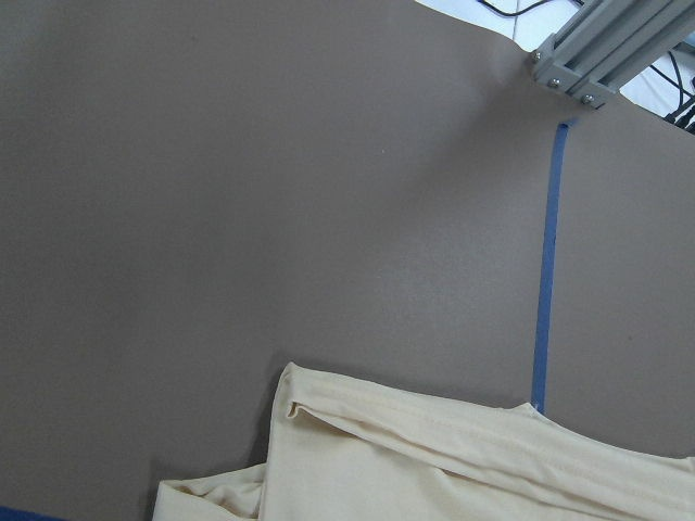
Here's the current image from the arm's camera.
Determine whether point <218, 499> or point <479, 453> is closer to the camera.
Looking at point <218, 499> and point <479, 453>, the camera sits closer to point <218, 499>.
Let me know the depth of point <287, 126>.
Measured from the camera, point <287, 126> is 32.9 cm away.
So how far is point <658, 188> from point <100, 60>?
Going straight from point <658, 188> to point <100, 60> covers 42.9 cm.
Depth to point <100, 60>, please.
The range from the camera to point <100, 60> is 30.3 cm.
Figure out the depth difference between point <647, 342> and the closer point <131, 276>
The range offset of point <647, 342> beyond point <131, 276> is 9.7 cm.
